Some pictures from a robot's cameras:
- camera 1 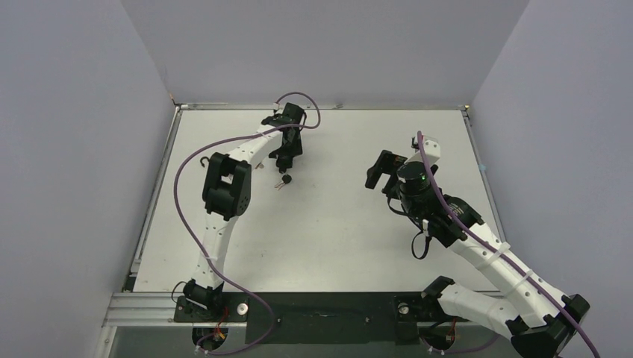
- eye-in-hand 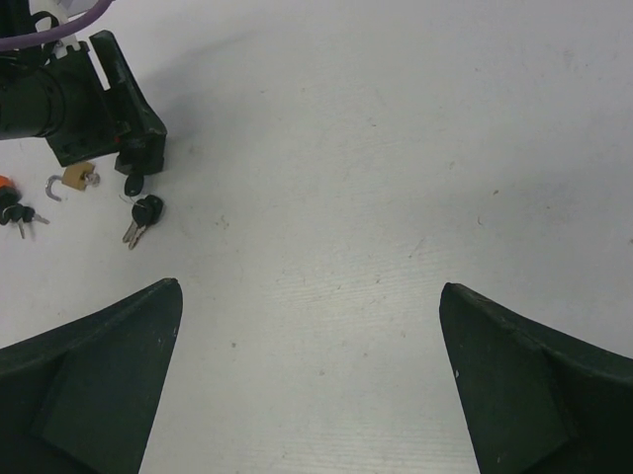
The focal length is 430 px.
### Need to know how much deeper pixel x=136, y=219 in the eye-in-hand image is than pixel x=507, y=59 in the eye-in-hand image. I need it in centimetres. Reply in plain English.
About 8.4 centimeters further away.

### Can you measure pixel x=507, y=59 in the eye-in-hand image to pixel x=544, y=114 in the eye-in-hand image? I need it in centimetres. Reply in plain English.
Around 6.4 centimeters, point to point.

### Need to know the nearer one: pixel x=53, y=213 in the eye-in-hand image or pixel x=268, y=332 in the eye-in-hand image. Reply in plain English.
Pixel x=268, y=332 in the eye-in-hand image is nearer the lens.

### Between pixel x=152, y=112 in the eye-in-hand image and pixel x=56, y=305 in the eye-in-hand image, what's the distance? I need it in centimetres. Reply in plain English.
It comes to 25.9 centimeters.

